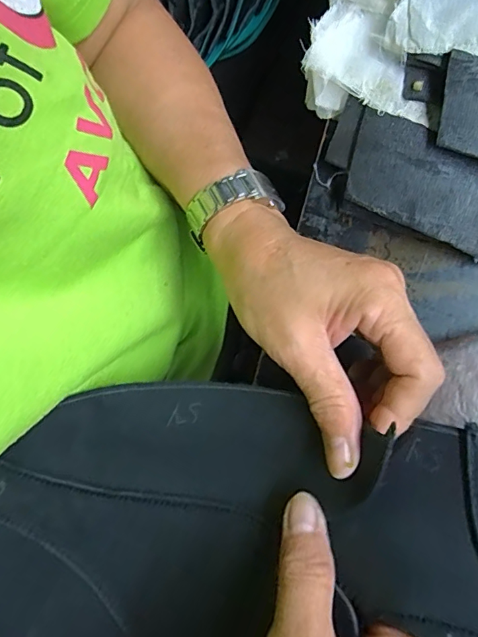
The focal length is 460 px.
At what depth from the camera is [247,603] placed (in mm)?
243

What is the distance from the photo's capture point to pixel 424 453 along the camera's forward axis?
0.211 meters

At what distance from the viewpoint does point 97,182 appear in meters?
0.216

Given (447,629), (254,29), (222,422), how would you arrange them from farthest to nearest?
(254,29) > (222,422) > (447,629)

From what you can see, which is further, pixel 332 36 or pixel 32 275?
pixel 332 36

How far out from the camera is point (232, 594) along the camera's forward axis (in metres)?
0.245

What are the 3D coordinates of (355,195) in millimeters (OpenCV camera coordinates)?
(76, -80, 279)

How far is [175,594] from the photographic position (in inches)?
10.06

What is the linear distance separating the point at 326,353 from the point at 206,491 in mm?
95

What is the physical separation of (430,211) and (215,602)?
234 mm

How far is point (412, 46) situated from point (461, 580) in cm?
28.4

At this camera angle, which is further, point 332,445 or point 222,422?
point 222,422

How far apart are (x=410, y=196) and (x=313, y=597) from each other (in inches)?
8.22

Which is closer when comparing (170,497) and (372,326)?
(372,326)

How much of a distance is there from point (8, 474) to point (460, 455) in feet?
0.712

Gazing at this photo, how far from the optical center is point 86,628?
264 millimetres

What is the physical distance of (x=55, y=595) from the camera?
0.876ft

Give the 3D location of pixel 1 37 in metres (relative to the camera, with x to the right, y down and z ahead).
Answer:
(-0.091, -0.109, 0.172)

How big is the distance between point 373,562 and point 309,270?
12.1 cm

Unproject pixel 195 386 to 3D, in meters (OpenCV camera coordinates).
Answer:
(-0.020, 0.031, 0.252)

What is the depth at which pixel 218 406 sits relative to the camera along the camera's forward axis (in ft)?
0.819

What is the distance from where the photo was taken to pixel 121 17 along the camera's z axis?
0.880 ft

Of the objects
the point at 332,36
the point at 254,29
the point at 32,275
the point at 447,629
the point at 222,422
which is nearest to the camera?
the point at 447,629
